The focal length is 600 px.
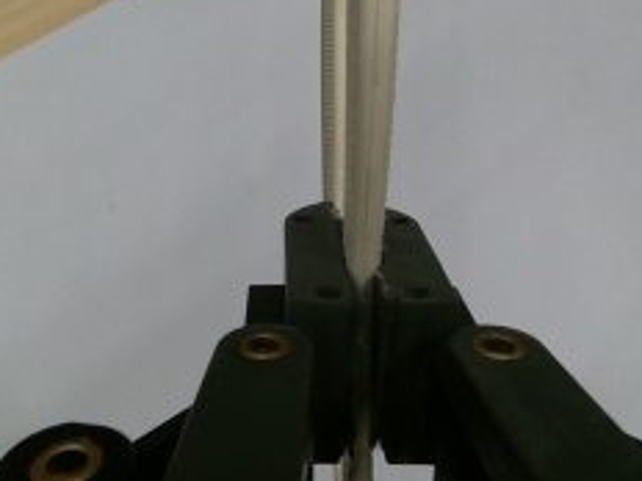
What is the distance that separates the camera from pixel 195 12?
1.081 ft

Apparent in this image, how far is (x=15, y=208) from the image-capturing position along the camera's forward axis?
27.0 centimetres

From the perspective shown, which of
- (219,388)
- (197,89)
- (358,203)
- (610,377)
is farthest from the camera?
(197,89)

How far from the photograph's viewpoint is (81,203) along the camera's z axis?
273mm

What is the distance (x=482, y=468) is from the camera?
72 mm

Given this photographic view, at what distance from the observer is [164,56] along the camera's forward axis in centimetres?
31.4

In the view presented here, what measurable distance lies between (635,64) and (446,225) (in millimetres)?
150

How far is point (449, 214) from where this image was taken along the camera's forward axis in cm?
27.8

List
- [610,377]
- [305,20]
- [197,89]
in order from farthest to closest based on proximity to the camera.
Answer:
[305,20], [197,89], [610,377]

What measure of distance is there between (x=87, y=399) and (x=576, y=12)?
322 mm

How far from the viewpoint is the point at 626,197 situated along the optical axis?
11.33 inches

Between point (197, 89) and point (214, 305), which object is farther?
point (197, 89)

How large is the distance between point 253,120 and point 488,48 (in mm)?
134

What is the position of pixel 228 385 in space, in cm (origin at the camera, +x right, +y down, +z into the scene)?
(-1.1, 1.7, 6.8)

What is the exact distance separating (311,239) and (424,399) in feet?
0.11

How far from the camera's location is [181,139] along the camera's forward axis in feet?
0.95

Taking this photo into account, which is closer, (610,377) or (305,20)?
(610,377)

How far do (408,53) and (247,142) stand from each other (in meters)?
0.10

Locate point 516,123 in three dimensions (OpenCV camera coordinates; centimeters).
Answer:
(9.8, -5.9, 30.5)

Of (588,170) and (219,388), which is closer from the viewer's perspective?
(219,388)

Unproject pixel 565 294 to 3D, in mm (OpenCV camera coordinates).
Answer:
(107, 24, 263)

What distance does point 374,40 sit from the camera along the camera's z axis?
0.08 m

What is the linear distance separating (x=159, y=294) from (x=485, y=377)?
0.20 meters
